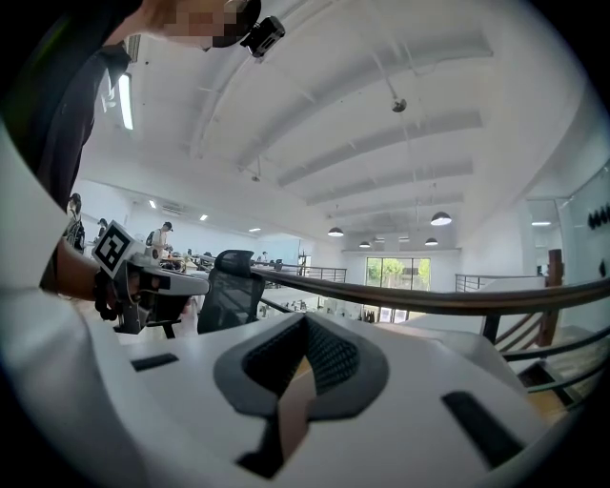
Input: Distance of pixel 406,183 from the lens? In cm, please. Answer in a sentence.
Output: Pixel 406,183 appears at a camera distance of 321.2 cm.
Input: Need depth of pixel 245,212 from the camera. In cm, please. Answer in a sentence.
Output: The camera is separated from pixel 245,212 by 383.9 cm.
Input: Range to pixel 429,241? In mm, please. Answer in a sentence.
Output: From the viewpoint of this photo, pixel 429,241 is 4361 mm away.
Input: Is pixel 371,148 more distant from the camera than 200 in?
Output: No.
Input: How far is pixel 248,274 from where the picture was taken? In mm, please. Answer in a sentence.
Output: Pixel 248,274 lies at roughly 820 mm from the camera.
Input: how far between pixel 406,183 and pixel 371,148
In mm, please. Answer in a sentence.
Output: The Euclidean distance from pixel 406,183 to pixel 371,148 measures 1539 mm.
